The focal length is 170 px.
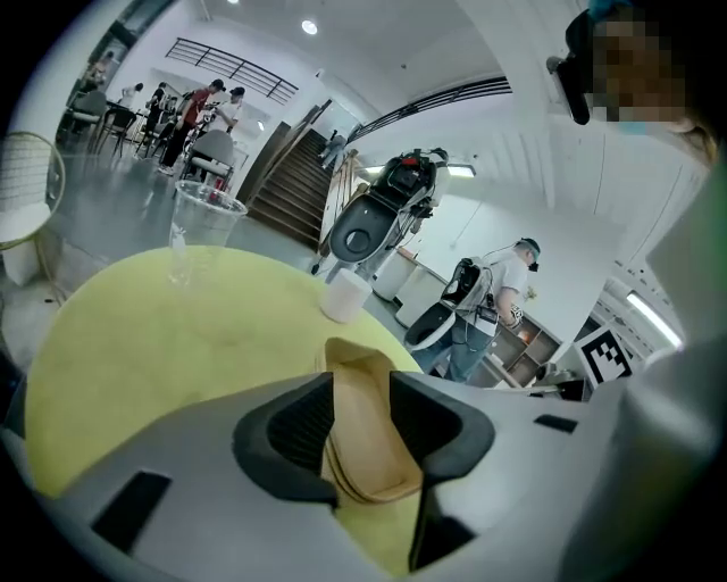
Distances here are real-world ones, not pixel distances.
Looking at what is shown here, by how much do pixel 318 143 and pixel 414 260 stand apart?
179.27 inches

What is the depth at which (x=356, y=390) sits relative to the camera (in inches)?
7.94

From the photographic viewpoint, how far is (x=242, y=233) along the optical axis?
5.046ft

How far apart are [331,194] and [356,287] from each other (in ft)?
11.99

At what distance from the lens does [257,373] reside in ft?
0.51

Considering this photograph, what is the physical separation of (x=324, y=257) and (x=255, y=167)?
5.041 feet

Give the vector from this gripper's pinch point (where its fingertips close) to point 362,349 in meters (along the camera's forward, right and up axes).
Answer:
(0.113, -0.009, -0.026)

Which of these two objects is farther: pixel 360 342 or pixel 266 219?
pixel 266 219

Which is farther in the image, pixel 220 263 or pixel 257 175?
pixel 257 175

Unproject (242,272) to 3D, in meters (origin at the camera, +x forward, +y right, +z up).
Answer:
(0.285, -0.230, 0.035)

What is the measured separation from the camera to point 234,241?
132.5 cm

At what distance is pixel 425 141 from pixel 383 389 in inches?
131.64

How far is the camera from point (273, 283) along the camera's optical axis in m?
0.32

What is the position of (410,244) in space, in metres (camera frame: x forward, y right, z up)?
(2.823, 0.797, 0.786)

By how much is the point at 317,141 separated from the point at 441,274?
16.489ft

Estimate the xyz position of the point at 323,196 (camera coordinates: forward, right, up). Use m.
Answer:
(3.162, -0.825, 1.920)

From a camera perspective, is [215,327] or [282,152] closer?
[215,327]

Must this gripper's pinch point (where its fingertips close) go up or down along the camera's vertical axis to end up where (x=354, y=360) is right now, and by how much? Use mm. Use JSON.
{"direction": "down", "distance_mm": 44}

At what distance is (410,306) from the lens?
2045 mm

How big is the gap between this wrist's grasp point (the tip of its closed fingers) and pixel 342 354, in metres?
0.12

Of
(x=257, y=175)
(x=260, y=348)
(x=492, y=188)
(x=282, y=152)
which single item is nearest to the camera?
(x=260, y=348)

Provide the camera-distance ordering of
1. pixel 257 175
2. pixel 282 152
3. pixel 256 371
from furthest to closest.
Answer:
pixel 282 152, pixel 257 175, pixel 256 371

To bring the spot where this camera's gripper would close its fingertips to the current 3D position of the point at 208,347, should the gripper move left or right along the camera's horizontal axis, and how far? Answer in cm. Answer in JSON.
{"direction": "left", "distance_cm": 17.1}

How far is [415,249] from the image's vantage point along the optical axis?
2747 millimetres

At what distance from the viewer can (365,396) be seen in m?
0.20

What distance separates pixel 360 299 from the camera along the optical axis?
1.139ft

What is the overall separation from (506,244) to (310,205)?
307.4 cm
